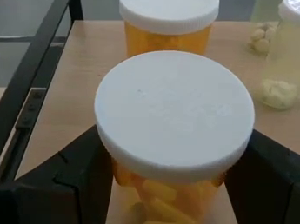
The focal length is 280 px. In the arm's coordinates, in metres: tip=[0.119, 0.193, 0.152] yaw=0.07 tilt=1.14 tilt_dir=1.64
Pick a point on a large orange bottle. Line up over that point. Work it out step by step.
Large orange bottle: pixel (171, 143)
Going straight down, the gripper lands at: (163, 130)
Error right in the picture ≈ -0.002 m
Error up in the picture ≈ -0.026 m
Picture right, in the arm's axes = (cos(yaw), sin(yaw)) = (cos(0.07), sin(0.07)) = (0.998, 0.070)
Picture up, in the arm's axes = (-sin(yaw), cos(yaw)) = (-0.070, 0.998)
Move = error right × picture right + error up × picture up = -0.002 × (0.998, 0.070) + (-0.026) × (-0.070, 0.998) = (0.000, -0.026) m
Target = tip + move = (0.119, 0.193) + (0.000, -0.026) = (0.119, 0.167) m
Distance to move = √(0.000² + (-0.026)²) = 0.026 m
Lined up to begin with (within 0.02 m)? 0.026 ≥ 0.02, so no
